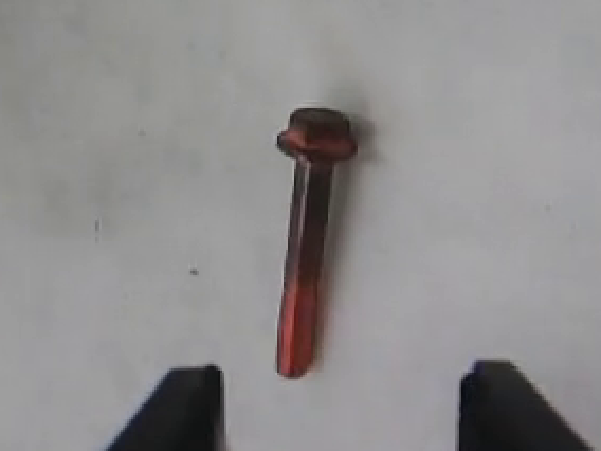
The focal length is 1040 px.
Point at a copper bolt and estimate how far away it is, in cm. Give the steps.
Pixel: (307, 246)
Edges: (317, 109), (317, 354)
Size in pixels = 354 - 109 = 245 px
Actual size ≈ 6.9 cm
Distance = focal length * actual size / size in pixels = 1040 * 6.9 / 245 = 29.3 cm
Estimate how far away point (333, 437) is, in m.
0.286
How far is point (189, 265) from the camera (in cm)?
31.4
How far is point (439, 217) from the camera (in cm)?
25.9
